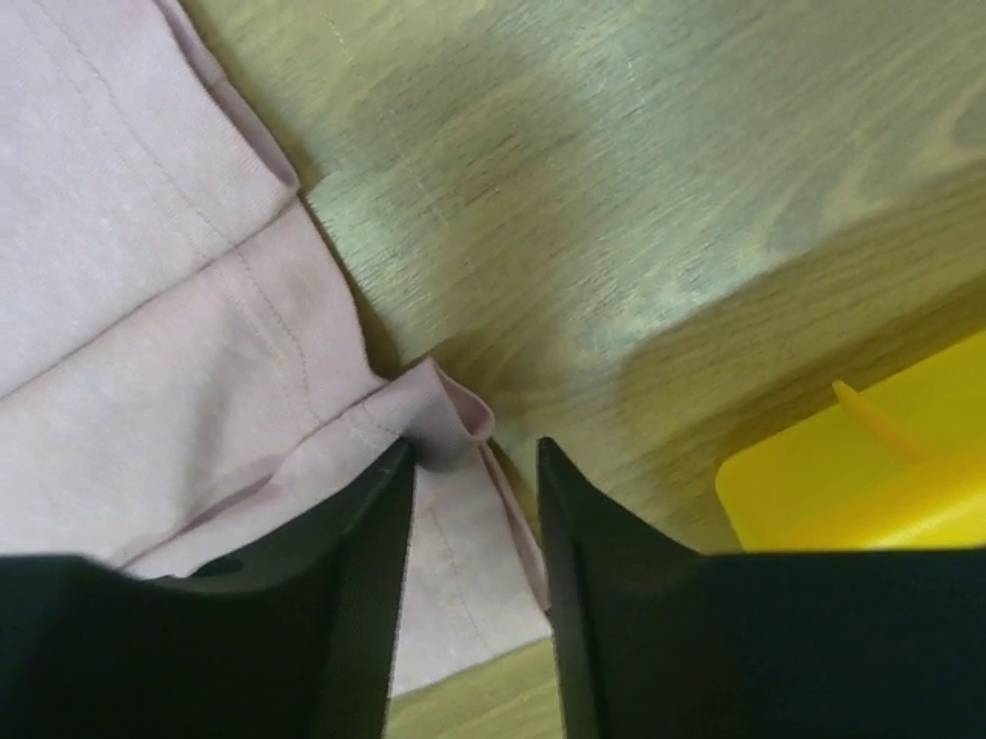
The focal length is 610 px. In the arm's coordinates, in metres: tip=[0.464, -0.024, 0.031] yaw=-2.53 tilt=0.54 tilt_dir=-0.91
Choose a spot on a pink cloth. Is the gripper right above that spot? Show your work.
Pink cloth: at (190, 388)
Going straight down, the gripper lands at: (473, 447)
Gap right in the picture ≈ -0.074 m
Gap up in the picture ≈ 0.013 m
Picture right, in the arm's axes = (cos(yaw), sin(yaw)) = (cos(-2.53), sin(-2.53)) = (-0.819, -0.574)
Picture up, in the arm's axes = (-sin(yaw), cos(yaw)) = (0.574, -0.819)
Move = gap right · picture right + gap up · picture up = -0.074 · (-0.819, -0.574) + 0.013 · (0.574, -0.819) = (0.068, 0.032) m
New position = tip + move = (0.464, -0.024) + (0.068, 0.032) = (0.532, 0.008) m
Length of the move = √(0.068² + 0.032²) = 0.075 m
Lined up (within 0.02 m)? 0.075 ≥ 0.02, so no
